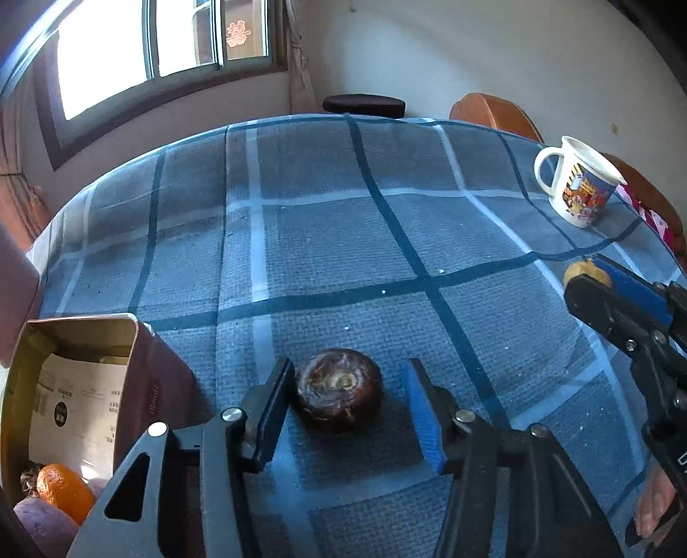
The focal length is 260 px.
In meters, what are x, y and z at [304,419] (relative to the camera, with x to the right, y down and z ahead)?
(-0.017, 0.052, 0.102)

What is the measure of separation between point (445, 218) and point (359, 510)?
0.711 ft

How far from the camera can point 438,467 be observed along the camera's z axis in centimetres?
6.1

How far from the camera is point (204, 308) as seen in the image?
0.491 ft

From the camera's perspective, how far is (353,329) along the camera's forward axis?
142 millimetres

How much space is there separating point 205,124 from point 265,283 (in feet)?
4.942

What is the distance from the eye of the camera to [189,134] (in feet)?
3.274

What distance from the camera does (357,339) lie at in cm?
13.8

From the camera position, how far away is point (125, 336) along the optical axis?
101 millimetres

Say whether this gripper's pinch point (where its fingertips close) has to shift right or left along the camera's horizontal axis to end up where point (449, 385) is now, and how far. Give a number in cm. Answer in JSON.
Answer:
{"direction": "right", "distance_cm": 5.3}

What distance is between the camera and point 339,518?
8.1 centimetres

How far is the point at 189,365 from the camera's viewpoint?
4.91 inches

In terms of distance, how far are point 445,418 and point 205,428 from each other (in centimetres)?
7.5

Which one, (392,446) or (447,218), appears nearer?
(392,446)

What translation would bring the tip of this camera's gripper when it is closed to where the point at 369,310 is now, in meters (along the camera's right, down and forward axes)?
(0.014, -0.026, 0.020)

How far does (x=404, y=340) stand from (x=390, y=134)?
221 mm

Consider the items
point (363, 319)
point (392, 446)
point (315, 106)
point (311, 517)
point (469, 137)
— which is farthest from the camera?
point (315, 106)

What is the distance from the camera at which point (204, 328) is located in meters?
0.141

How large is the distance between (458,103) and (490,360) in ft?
6.243

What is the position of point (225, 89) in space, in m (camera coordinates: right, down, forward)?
(-0.713, -1.226, 1.083)

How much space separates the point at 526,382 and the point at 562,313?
6.9 centimetres

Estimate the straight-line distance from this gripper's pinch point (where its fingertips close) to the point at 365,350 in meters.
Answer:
0.013

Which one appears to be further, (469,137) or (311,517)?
(469,137)

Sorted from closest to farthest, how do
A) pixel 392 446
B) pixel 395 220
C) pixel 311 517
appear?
pixel 311 517, pixel 392 446, pixel 395 220

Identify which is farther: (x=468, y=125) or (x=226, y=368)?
(x=468, y=125)

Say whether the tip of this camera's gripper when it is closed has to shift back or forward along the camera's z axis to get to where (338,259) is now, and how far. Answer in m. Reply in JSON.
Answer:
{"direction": "forward", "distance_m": 0.043}

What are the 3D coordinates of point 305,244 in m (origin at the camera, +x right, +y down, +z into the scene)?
(-0.028, -0.036, 0.180)
